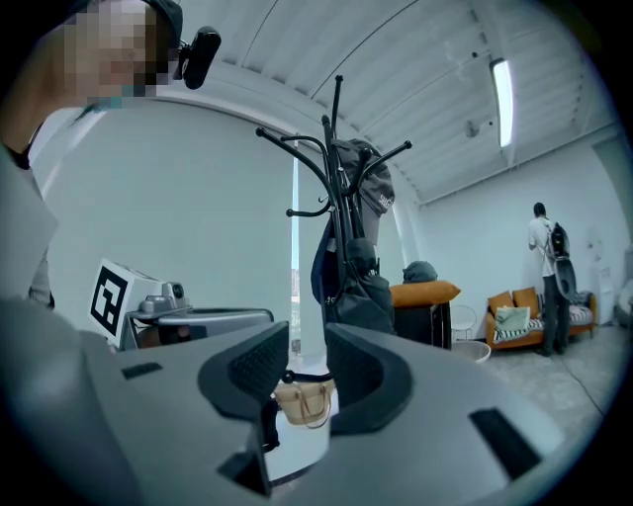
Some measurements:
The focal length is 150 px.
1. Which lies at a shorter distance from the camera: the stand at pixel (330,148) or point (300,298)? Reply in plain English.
Between the stand at pixel (330,148) and point (300,298), the lens is nearest to the stand at pixel (330,148).
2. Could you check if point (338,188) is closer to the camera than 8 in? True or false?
false
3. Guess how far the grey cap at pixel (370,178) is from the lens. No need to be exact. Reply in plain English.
From the lens, the grey cap at pixel (370,178) is about 13 in away.
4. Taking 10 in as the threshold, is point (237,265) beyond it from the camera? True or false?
true
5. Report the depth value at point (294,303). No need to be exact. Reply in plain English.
The depth of point (294,303) is 34 in.
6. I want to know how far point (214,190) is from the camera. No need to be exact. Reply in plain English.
Point (214,190) lies at roughly 30 in from the camera.
